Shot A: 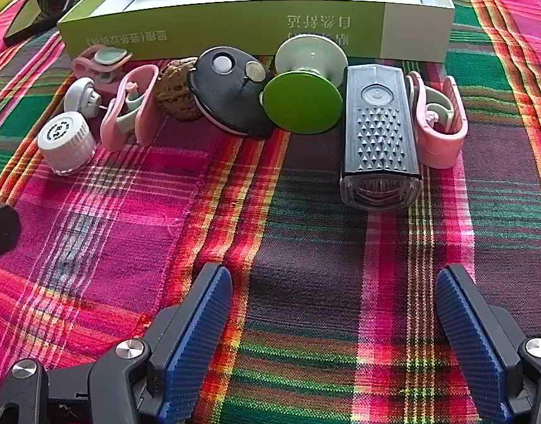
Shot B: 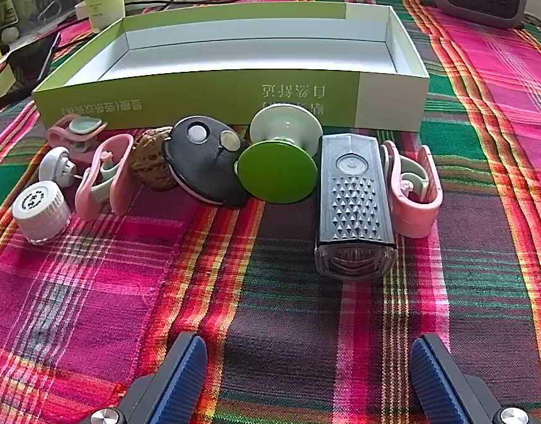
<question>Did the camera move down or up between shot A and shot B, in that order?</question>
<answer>up</answer>
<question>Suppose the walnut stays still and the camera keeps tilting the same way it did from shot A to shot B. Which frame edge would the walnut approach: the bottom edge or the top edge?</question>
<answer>the bottom edge</answer>
